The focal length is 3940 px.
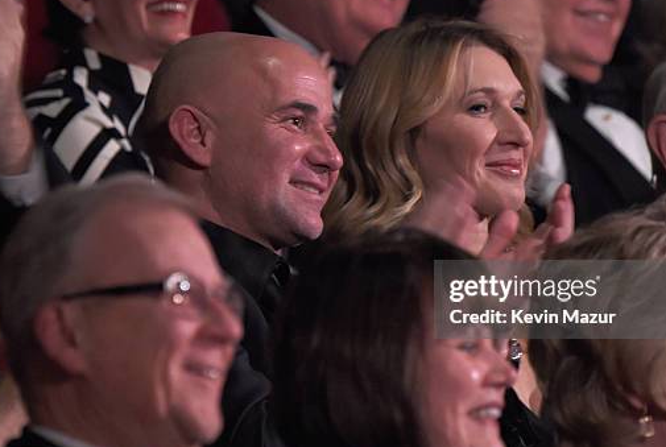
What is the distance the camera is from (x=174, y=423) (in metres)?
5.14

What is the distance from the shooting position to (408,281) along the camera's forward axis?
557 centimetres

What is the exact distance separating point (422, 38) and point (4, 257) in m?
2.97

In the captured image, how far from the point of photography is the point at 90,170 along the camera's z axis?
8.28 metres

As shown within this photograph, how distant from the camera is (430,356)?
5543mm

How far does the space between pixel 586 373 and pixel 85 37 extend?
8.97 feet

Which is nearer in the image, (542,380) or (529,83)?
(542,380)

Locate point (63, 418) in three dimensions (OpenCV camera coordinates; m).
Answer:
(-0.35, 0.25, 5.14)

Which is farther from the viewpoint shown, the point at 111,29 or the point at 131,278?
the point at 111,29

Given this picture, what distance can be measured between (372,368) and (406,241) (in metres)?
0.28

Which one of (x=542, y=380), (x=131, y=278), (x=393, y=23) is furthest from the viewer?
(x=393, y=23)

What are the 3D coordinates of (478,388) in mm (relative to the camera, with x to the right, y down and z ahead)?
(207, 235, 5617)

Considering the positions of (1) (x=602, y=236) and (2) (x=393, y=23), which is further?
(2) (x=393, y=23)

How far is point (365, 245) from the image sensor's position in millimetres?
5684

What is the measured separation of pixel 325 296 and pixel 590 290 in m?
1.18

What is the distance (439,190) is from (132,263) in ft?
9.26

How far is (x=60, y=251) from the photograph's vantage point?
5026 mm

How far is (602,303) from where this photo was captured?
262 inches

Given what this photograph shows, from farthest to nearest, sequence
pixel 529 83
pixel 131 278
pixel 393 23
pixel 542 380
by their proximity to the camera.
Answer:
pixel 393 23, pixel 529 83, pixel 542 380, pixel 131 278

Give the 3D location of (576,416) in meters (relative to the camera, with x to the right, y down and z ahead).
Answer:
(0.41, 0.32, 6.58)

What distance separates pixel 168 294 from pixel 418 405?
1.82 ft

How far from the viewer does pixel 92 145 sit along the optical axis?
8.34 m

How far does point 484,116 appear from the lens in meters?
7.94
